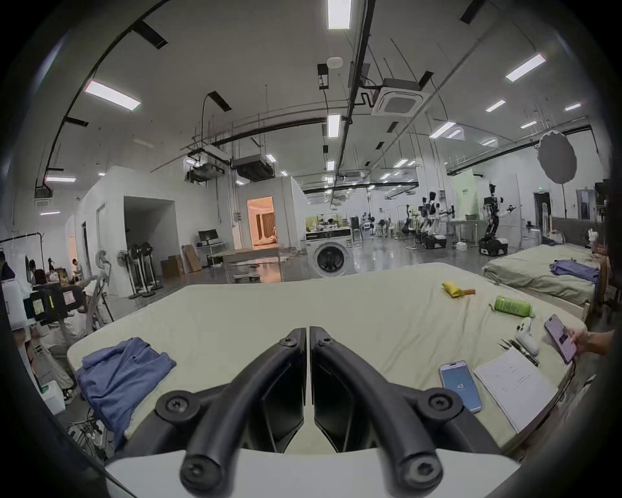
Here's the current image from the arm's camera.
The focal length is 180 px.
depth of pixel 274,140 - 7.55 metres.
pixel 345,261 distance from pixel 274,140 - 7.71 metres.
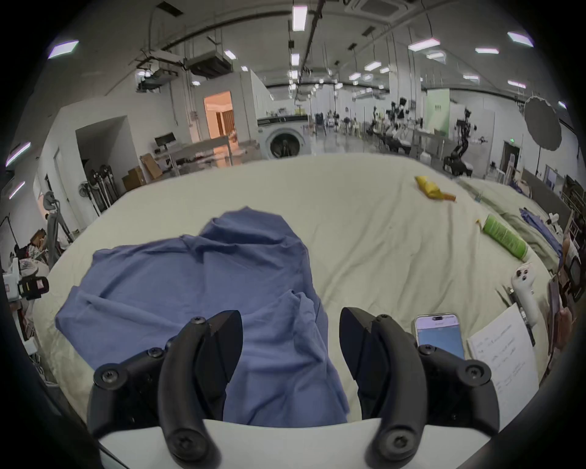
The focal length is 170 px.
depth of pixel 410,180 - 0.52 metres.
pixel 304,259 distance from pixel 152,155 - 6.52 metres.
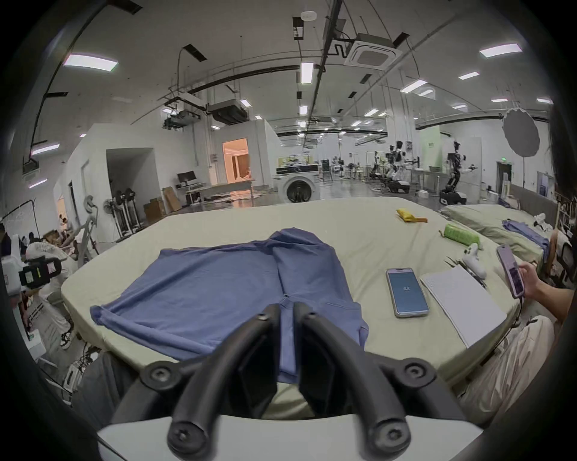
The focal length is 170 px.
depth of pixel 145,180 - 4.36 metres.
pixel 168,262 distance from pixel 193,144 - 7.40 metres.
